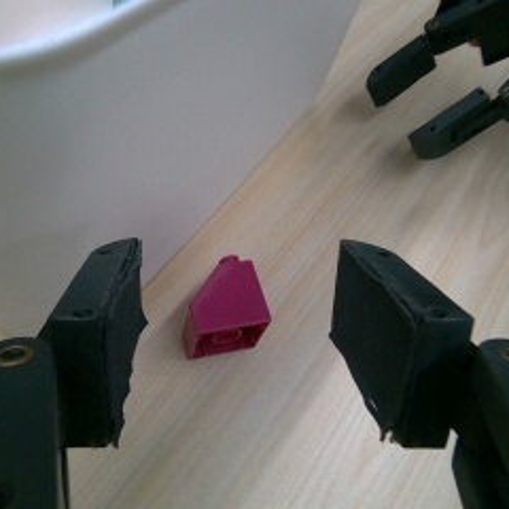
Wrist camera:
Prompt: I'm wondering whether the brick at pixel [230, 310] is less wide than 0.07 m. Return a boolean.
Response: true

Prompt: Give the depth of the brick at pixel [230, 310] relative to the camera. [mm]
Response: approx. 184 mm

